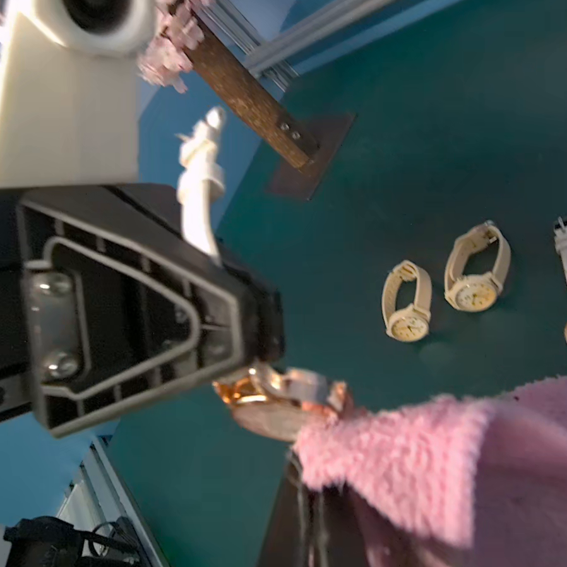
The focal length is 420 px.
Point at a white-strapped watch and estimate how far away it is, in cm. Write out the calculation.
Pixel: (473, 293)
Edge pixels: (462, 310), (493, 222)
Size in pixels = sqrt((493 - 462)**2 + (310 - 222)**2) = 93 px
Actual size ~ 7.6 cm
Distance from the camera = focal length * actual size / size in pixels = 420 * 7.6 / 93 = 34.3 cm
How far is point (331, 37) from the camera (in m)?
0.74
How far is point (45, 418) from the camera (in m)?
0.12
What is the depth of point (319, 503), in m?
0.08
